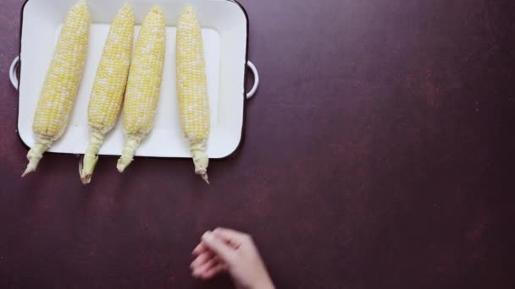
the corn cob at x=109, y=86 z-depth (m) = 0.79
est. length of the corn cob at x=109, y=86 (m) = 0.24
